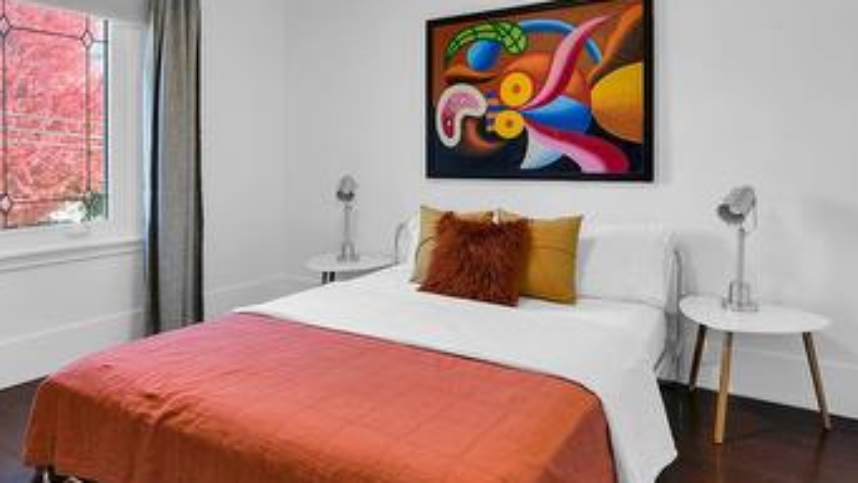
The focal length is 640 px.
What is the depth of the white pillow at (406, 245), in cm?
362.7
